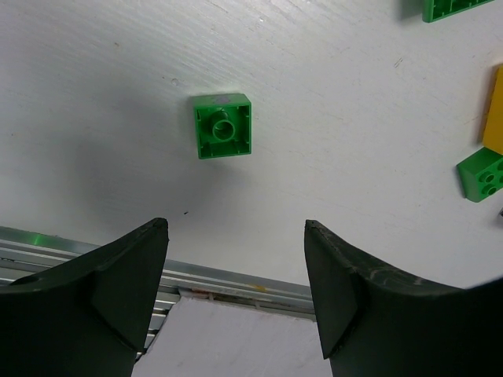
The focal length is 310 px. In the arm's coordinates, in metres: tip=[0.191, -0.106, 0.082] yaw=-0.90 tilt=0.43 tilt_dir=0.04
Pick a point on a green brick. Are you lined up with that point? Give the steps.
Green brick: pixel (222, 115)
Where the gripper would land: (210, 163)
Offset right in the picture ≈ 0.005 m
Offset up in the picture ≈ 0.039 m
Picture right, in the arm's axes = (cos(yaw), sin(yaw)) = (cos(-0.90), sin(-0.90)) = (0.622, -0.783)
Picture up, in the arm's axes = (-sin(yaw), cos(yaw)) = (0.783, 0.622)
Move = offset right × picture right + offset up × picture up = 0.005 × (0.622, -0.783) + 0.039 × (0.783, 0.622) = (0.034, 0.020) m
Target = tip + move = (0.191, -0.106) + (0.034, 0.020) = (0.225, -0.086) m
Length of the move = √(0.034² + 0.020²) = 0.039 m
Lined up (within 0.02 m)? 0.039 ≥ 0.02, so no
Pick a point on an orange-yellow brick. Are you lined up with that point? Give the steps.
Orange-yellow brick: pixel (493, 133)
Where the gripper would land: (210, 163)
Offset right in the picture ≈ 0.216 m
Offset up in the picture ≈ 0.007 m
Picture right, in the arm's axes = (cos(yaw), sin(yaw)) = (cos(-0.90), sin(-0.90)) = (0.622, -0.783)
Picture up, in the arm's axes = (-sin(yaw), cos(yaw)) = (0.783, 0.622)
Move = offset right × picture right + offset up × picture up = 0.216 × (0.622, -0.783) + 0.007 × (0.783, 0.622) = (0.140, -0.165) m
Target = tip + move = (0.191, -0.106) + (0.140, -0.165) = (0.331, -0.271) m
Length of the move = √(0.140² + (-0.165)²) = 0.216 m
Lined up (within 0.02 m)? 0.216 ≥ 0.02, so no
